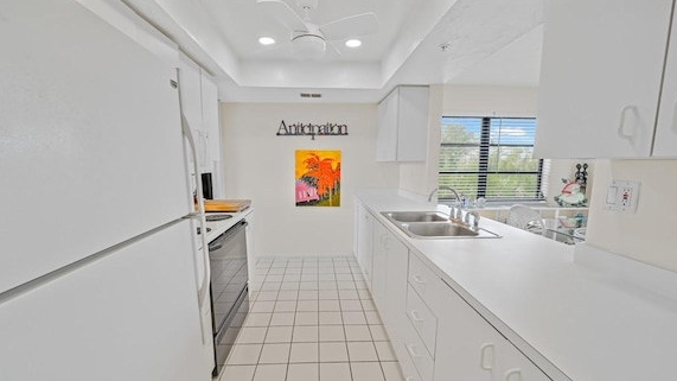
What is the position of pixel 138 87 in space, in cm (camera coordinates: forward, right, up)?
(80, -57, 29)

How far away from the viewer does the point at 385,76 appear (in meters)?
3.02

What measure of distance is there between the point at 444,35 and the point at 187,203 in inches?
73.1

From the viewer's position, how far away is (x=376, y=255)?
2.57m

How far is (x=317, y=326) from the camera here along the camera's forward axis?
2405 millimetres

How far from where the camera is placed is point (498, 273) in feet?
3.89

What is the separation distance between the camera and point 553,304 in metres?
0.93

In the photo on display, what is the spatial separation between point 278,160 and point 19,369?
3.70 meters

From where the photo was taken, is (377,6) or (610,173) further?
(377,6)

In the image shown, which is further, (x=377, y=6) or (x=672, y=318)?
(x=377, y=6)

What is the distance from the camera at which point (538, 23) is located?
1.79m

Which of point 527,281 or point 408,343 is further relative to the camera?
point 408,343

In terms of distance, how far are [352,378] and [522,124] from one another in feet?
14.0

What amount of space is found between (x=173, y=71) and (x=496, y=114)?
14.2ft

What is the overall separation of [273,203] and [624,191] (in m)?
3.64

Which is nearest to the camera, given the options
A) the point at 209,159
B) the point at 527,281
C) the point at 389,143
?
the point at 527,281

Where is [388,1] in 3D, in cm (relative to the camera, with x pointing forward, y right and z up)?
(206, 35, 133)

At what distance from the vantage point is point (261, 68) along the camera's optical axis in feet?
10.3

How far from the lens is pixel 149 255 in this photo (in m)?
0.82

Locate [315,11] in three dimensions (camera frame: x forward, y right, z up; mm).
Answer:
(2203, -178, 1361)

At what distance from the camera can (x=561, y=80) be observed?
1.06 metres

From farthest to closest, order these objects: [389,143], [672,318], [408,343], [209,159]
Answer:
1. [389,143]
2. [209,159]
3. [408,343]
4. [672,318]

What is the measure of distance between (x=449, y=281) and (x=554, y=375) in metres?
0.49
